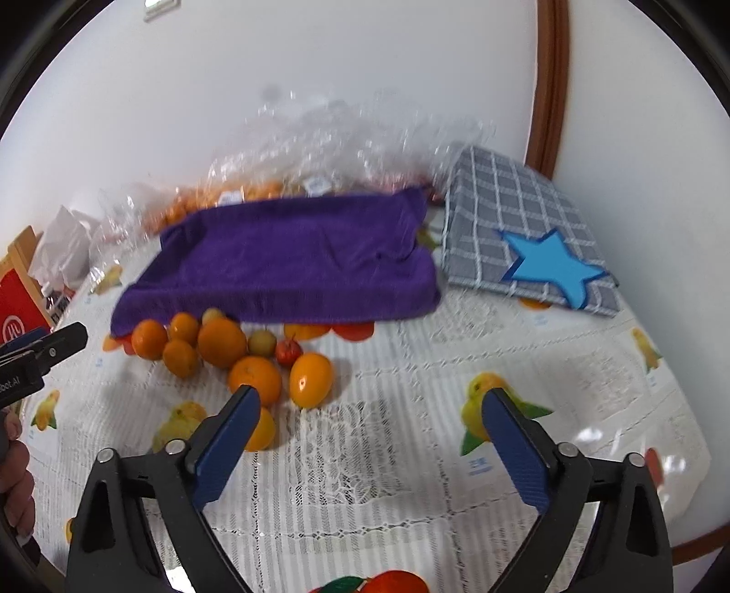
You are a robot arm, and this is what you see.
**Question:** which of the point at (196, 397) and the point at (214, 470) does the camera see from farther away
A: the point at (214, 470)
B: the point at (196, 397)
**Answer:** B: the point at (196, 397)

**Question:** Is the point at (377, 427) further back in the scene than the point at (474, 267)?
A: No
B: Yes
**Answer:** A: No

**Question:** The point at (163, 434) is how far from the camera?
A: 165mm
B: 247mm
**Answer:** A: 165mm

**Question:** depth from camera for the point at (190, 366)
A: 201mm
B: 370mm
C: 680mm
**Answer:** A: 201mm

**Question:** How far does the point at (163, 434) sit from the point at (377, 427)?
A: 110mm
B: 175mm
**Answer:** B: 175mm

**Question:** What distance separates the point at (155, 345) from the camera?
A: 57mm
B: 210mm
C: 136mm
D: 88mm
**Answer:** B: 210mm

